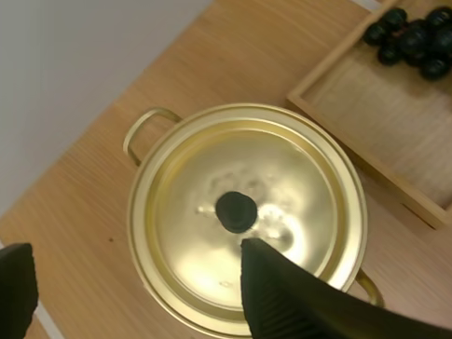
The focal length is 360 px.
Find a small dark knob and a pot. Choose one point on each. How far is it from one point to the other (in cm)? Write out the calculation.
Small dark knob: pixel (236, 210), depth ≈ 23.5 cm
Pot: pixel (263, 154), depth ≈ 26.8 cm
Gap in the image plane ≈ 4.5 cm
Depth gap = 26.8 - 23.5 = 3.3 cm
Distance = sqrt(gap in the image plane^2 + depth gap^2) = sqrt(4.5^2 + 3.3^2) = 5.6 cm
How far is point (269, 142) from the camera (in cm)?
27.0
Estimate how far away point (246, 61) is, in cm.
36.9
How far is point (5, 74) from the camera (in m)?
0.29
